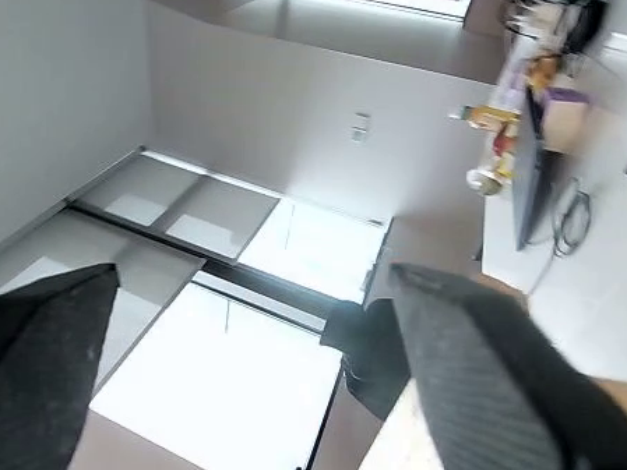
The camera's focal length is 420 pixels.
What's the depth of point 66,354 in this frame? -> approx. 2.8 in
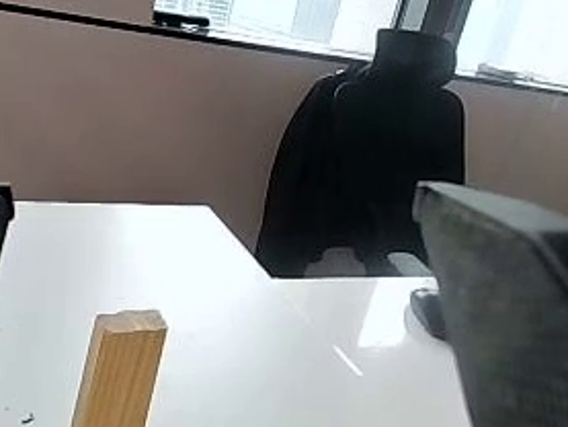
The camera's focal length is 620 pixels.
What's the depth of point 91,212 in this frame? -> approx. 37.3 in
